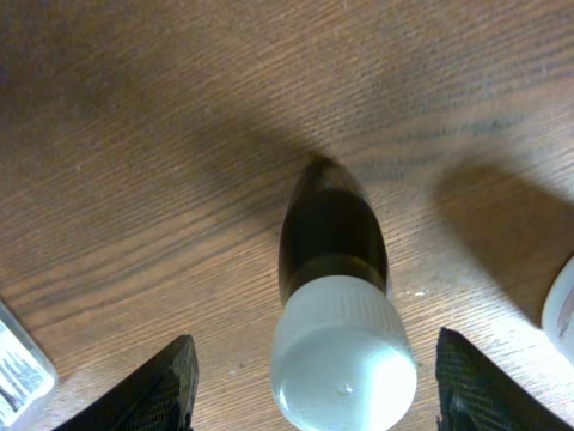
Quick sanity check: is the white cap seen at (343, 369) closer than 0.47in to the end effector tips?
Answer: no
